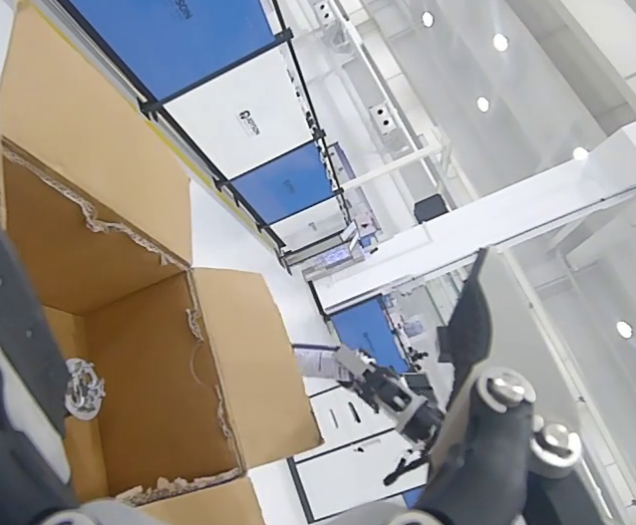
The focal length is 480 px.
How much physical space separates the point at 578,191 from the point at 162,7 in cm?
449.1

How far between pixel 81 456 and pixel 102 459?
36 mm

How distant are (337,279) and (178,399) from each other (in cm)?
560.4

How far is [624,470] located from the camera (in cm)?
606.9

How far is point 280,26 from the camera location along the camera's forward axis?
2870mm

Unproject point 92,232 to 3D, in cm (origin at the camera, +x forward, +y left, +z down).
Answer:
(40.8, 20.4, -2.7)

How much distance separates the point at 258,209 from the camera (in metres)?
4.678

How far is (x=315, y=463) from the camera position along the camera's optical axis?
10.440 feet

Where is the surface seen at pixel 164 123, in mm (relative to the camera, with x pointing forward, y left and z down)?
(3178, 1060, -984)

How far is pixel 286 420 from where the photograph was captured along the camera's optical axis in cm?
55.4

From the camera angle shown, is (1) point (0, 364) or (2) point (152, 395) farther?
(2) point (152, 395)

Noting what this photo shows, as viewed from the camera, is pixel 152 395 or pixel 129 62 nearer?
pixel 152 395

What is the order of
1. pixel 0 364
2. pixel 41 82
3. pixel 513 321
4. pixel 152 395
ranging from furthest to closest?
pixel 152 395
pixel 41 82
pixel 513 321
pixel 0 364

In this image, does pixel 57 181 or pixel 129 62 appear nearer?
pixel 57 181

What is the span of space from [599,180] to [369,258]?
2.471 metres

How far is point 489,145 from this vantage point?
22.318ft

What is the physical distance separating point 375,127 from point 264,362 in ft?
22.382

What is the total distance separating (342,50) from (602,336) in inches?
200.55

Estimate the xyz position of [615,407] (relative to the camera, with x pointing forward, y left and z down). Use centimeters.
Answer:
(622.6, -352.2, 172.9)

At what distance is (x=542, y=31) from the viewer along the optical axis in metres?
5.671

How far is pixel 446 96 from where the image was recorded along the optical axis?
710.5 cm

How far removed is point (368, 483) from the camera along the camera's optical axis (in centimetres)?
307.3

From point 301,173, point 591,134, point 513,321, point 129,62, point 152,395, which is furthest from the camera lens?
point 591,134
